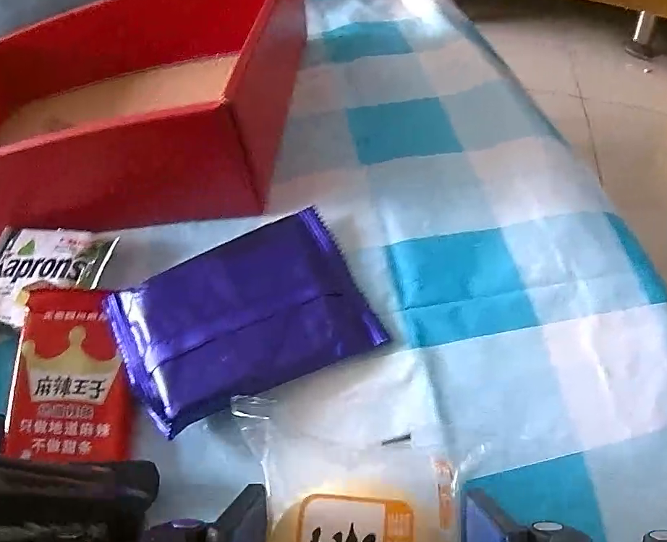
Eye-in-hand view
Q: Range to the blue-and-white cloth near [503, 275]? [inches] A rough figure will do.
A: 9 inches
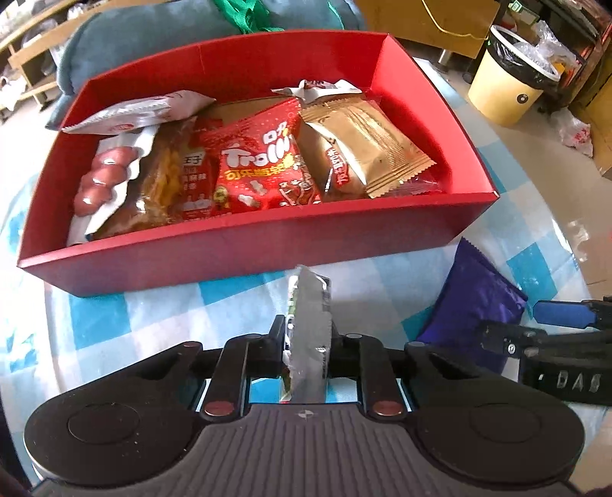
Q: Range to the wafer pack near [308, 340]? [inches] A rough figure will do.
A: 4 inches
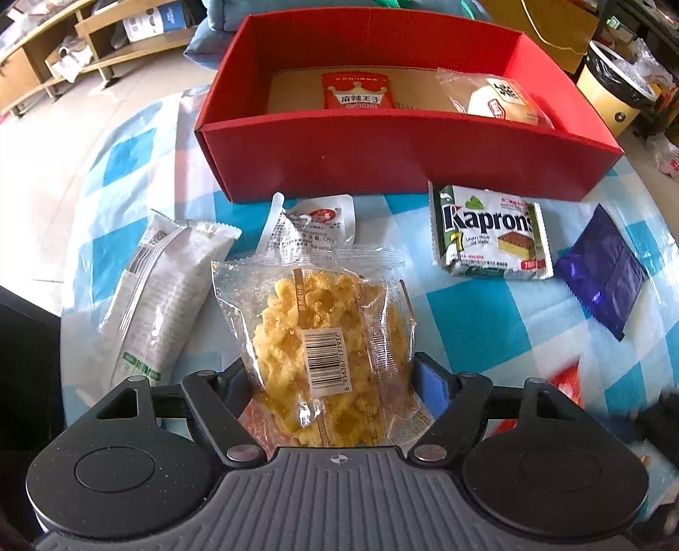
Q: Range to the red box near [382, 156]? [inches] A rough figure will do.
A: 7 inches
